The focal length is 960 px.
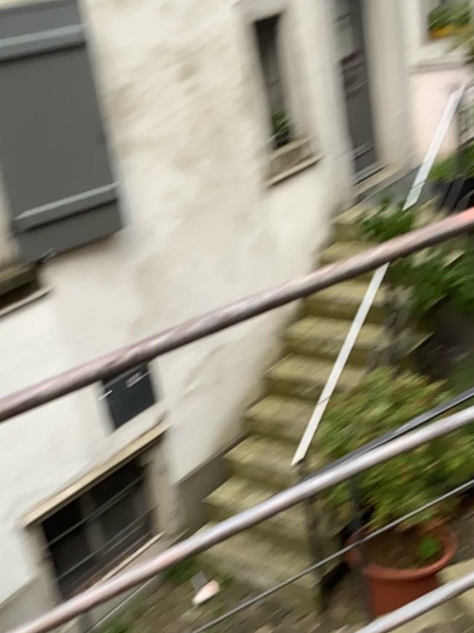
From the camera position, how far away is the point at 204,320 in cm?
145

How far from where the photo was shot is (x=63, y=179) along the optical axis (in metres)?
5.03

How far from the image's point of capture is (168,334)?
54.9 inches

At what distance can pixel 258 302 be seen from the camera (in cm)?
140

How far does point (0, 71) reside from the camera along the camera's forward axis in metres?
4.65

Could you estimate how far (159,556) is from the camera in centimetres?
140

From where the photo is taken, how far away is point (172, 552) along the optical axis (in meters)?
1.39
